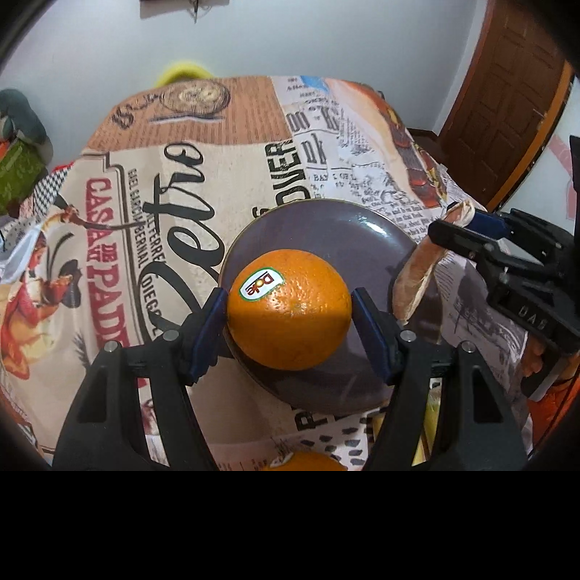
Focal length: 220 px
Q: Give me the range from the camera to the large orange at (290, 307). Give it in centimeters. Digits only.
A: 9.2
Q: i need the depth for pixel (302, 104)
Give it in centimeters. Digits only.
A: 34.4
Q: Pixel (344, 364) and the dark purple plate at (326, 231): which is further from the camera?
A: dark purple plate at (326, 231)
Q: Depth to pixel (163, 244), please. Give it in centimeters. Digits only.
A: 18.5
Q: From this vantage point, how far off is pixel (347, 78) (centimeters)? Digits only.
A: 109.8
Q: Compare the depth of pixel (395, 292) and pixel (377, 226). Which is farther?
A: pixel (377, 226)
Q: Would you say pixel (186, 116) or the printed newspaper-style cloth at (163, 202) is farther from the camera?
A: pixel (186, 116)
